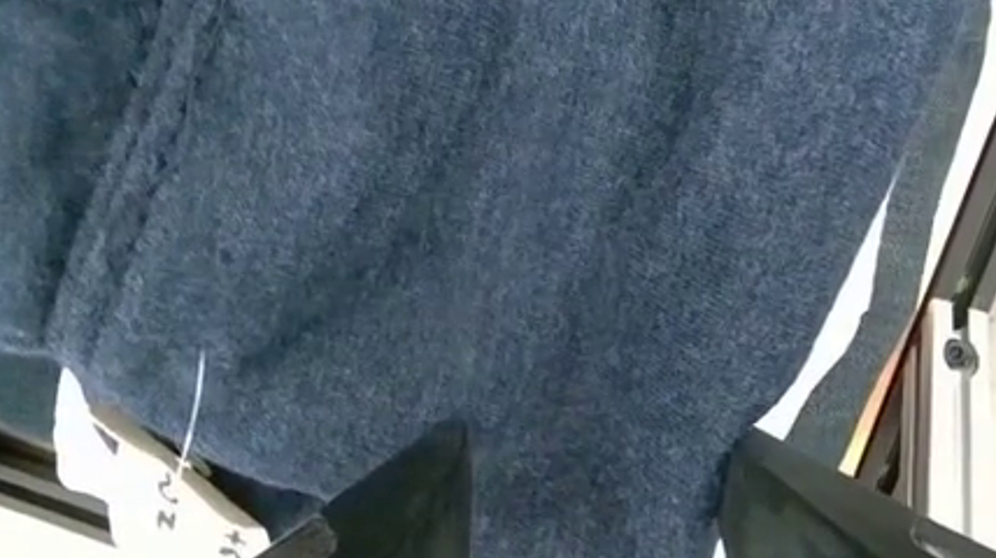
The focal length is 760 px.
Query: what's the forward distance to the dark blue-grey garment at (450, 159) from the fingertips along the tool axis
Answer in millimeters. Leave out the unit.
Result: 24
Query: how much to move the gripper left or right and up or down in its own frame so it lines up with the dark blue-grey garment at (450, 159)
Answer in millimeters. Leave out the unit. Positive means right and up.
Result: -21, 40
